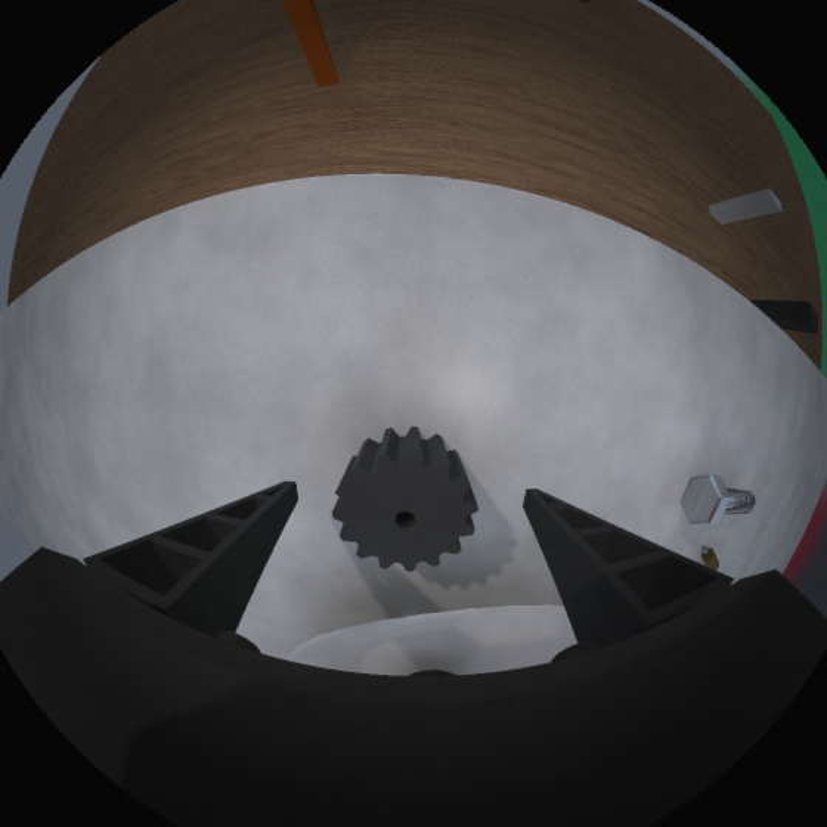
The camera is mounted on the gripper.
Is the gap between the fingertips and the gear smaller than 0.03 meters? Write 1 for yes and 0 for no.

1

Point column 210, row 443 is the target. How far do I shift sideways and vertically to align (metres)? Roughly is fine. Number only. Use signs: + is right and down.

-0.08, -0.01

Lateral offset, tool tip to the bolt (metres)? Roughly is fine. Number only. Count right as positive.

+0.15

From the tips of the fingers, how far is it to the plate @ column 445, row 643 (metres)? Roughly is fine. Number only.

0.10

